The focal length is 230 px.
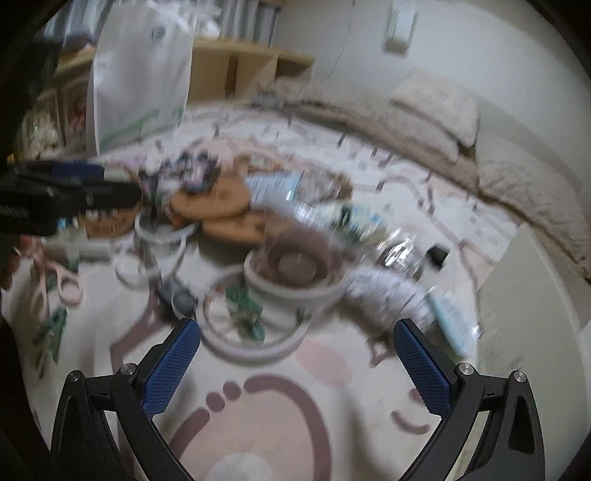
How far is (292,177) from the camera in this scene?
281mm

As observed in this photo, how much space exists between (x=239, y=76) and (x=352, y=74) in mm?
589

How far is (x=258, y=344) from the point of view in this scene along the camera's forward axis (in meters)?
0.155

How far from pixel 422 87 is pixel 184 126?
88.2 centimetres

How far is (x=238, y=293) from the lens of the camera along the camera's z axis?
6.77 inches

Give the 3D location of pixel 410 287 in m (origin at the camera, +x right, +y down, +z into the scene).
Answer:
(0.087, 0.025, 0.159)

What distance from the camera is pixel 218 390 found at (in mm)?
123

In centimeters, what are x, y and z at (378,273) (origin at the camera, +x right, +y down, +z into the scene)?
(6.4, 1.5, 17.4)

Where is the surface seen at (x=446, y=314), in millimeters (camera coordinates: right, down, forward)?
(124, 50, 156)

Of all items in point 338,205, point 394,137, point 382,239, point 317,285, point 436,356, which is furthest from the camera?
point 394,137

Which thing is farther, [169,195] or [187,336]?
[169,195]

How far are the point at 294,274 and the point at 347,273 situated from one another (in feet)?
0.141

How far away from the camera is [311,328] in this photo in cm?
17.2

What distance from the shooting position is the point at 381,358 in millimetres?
157

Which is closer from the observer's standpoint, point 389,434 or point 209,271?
point 389,434

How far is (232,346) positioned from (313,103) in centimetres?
84.0

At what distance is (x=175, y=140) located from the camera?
16.86 inches

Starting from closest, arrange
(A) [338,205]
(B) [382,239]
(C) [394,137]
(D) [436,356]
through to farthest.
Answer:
1. (D) [436,356]
2. (B) [382,239]
3. (A) [338,205]
4. (C) [394,137]

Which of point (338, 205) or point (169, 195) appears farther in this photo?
point (338, 205)

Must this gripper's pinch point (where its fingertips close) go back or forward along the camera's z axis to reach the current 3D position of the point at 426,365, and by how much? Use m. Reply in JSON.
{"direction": "back", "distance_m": 0.057}

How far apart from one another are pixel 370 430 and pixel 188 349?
4.89 inches

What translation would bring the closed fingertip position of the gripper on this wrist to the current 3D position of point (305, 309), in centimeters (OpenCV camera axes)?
(0.5, 0.5, 4.3)

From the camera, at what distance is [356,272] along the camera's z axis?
0.181 m

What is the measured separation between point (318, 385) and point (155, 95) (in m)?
0.614

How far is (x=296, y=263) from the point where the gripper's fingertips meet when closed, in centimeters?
4.7

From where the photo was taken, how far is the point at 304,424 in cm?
11.4

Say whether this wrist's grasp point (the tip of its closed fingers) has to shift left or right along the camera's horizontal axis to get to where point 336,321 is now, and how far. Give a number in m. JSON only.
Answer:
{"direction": "right", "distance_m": 0.031}
